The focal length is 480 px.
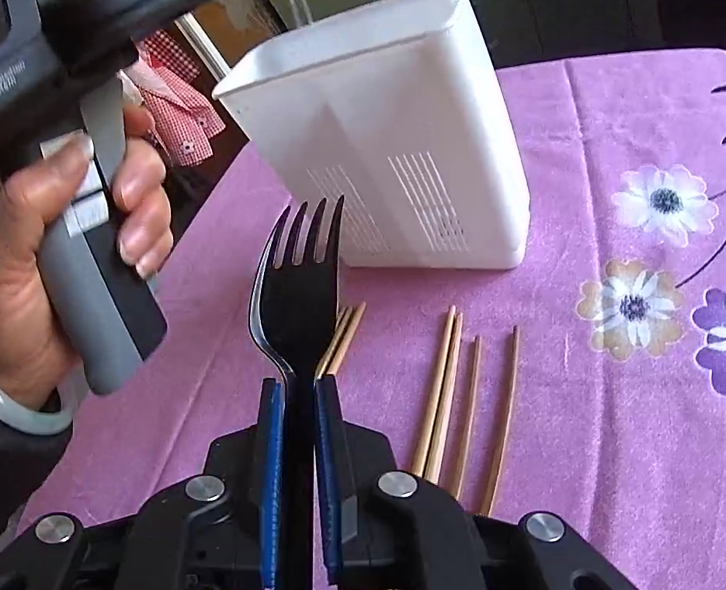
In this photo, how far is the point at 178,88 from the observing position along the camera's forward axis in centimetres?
112.3

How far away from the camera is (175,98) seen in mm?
1117

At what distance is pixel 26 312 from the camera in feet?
0.48

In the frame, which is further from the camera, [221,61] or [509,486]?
[221,61]

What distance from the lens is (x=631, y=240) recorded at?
255 mm

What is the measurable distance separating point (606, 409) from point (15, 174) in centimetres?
26.7

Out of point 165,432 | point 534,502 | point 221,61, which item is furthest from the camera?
point 221,61

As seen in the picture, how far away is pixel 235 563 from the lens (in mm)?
63

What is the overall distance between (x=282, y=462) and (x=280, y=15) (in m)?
1.80

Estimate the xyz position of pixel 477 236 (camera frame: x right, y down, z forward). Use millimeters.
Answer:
(66, -33, 267)

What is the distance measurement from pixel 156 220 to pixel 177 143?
1.15 meters

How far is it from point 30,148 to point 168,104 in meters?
1.15

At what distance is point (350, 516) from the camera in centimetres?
7.4

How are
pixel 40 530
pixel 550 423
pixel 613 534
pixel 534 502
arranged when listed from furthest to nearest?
pixel 550 423, pixel 534 502, pixel 613 534, pixel 40 530

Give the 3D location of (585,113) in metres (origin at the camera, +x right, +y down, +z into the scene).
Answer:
(0.185, -0.142, 0.337)

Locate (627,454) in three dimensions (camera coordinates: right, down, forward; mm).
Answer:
(124, 73, 188)

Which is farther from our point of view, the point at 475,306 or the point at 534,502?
the point at 475,306

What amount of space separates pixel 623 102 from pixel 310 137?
26.7 centimetres

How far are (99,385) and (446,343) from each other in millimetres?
181

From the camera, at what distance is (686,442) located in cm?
17.7

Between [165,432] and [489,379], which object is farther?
[165,432]

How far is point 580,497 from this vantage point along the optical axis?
0.19 metres

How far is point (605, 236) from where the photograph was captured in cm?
26.5
